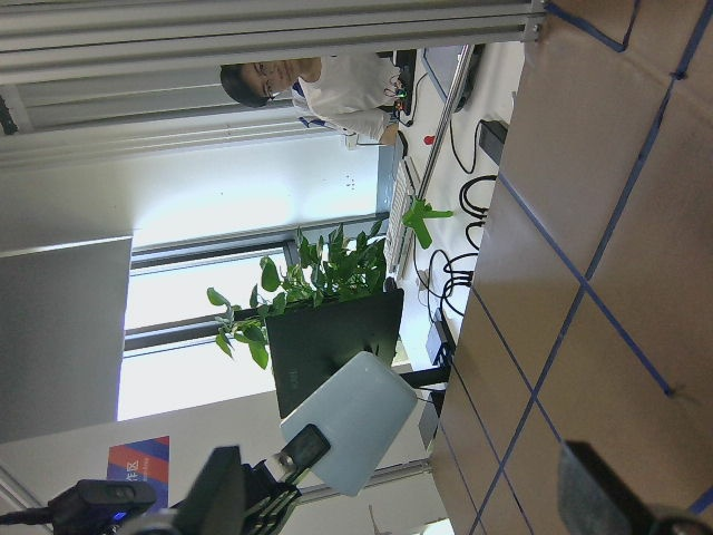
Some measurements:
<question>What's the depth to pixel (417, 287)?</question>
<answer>151.1 cm</answer>
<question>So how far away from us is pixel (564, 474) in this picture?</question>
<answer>14.1 cm</answer>
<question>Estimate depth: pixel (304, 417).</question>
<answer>53.9 cm</answer>
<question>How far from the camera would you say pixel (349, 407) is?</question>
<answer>54.0 cm</answer>
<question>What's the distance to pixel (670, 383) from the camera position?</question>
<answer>50.4 cm</answer>
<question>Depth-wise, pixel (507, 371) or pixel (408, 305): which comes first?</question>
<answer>pixel (507, 371)</answer>
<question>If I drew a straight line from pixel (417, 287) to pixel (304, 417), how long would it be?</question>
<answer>100.2 cm</answer>
